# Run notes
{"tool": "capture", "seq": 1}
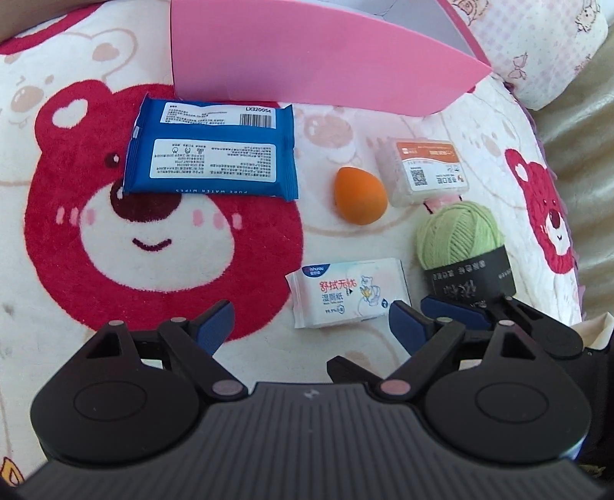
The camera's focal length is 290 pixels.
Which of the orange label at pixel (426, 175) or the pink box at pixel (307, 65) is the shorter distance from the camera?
The pink box is closer.
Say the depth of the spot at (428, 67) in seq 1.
Somewhere near 205 mm.
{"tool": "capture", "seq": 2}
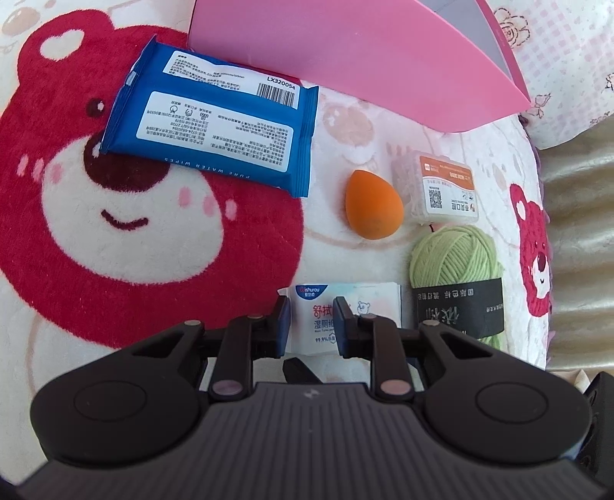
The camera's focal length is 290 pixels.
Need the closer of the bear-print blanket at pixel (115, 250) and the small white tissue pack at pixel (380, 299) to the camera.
The bear-print blanket is in front.
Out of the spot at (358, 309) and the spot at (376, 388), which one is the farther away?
I think the spot at (358, 309).
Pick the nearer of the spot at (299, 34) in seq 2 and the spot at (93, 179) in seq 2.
The closer one is the spot at (93, 179) in seq 2.
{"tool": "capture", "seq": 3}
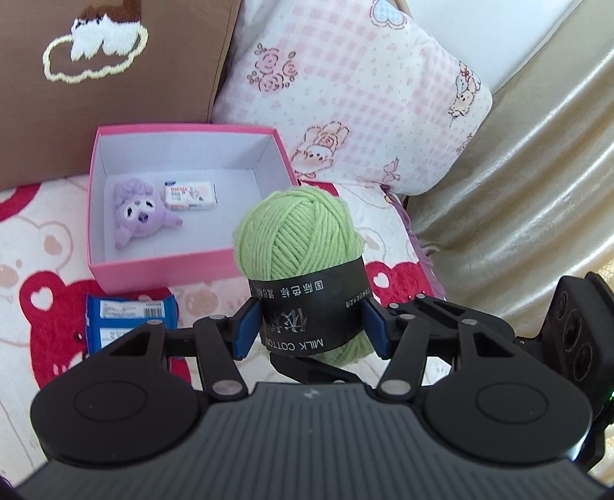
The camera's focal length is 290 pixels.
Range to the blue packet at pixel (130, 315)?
I'd estimate 299 mm.
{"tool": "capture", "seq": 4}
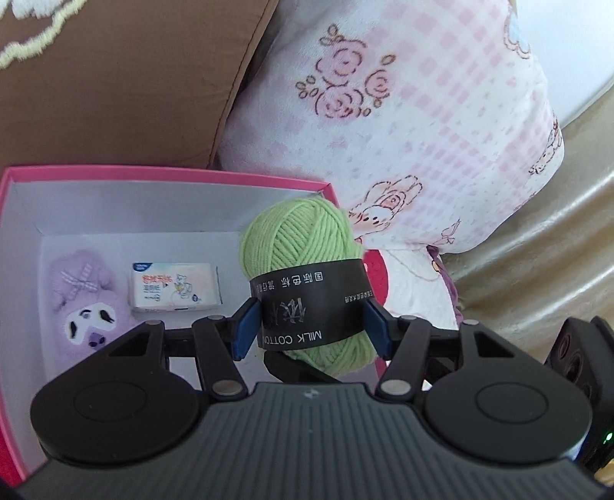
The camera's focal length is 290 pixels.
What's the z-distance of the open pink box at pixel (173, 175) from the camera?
Roughly 191 mm.
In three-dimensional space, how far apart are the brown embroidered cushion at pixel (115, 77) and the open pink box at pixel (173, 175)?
My estimate is 87 mm.
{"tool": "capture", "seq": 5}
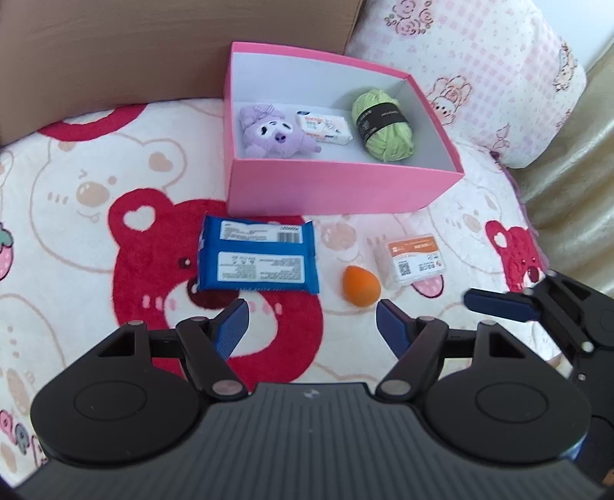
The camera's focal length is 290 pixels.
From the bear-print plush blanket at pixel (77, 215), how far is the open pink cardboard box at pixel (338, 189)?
That's roughly 312 mm.
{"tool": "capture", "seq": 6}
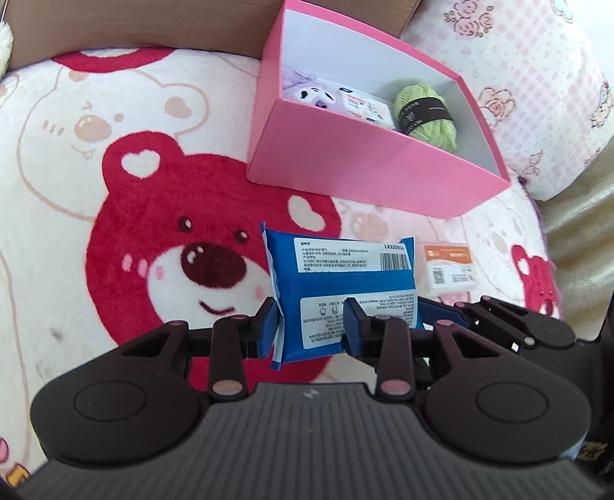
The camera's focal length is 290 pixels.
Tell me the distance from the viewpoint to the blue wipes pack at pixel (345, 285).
About 164 mm.
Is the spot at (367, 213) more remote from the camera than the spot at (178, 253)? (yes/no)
yes
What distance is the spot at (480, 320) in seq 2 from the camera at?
Roughly 172 mm.
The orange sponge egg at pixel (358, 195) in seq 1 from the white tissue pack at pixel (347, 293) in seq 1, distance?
approx 73 mm
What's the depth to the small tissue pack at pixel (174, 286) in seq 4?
About 234 mm from the camera.
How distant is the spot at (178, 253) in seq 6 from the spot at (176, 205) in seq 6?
I get 45 mm.
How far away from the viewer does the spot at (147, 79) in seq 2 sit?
Roughly 129 mm.
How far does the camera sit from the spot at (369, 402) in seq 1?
I'd say 55 mm.
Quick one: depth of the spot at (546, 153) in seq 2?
Maybe 617 mm.
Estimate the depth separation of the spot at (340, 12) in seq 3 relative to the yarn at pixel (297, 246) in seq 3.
The spot at (340, 12) in seq 3 is 181 mm farther back.
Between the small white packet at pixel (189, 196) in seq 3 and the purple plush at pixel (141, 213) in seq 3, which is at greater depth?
the small white packet
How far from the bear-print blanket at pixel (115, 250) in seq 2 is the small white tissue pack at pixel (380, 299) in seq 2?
It's about 158 mm.
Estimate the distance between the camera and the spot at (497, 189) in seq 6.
It's about 280 mm away.
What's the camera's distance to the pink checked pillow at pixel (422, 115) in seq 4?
Roughly 242 mm.
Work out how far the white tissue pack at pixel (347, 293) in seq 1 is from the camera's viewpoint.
The camera is 194 mm from the white tissue pack at pixel (347, 293) in seq 1.
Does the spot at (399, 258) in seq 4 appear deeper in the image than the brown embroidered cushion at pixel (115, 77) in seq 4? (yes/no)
yes
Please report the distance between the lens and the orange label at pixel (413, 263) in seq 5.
340 mm, roughly.
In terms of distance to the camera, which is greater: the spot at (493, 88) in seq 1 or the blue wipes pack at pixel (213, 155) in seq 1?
The spot at (493, 88) in seq 1, I'd say.
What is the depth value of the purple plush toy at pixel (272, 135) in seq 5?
I'd say 341 mm.
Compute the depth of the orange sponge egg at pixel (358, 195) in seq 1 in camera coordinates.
I'd estimate 212 mm.
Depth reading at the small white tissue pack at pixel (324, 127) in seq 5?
Estimated at 395 mm.
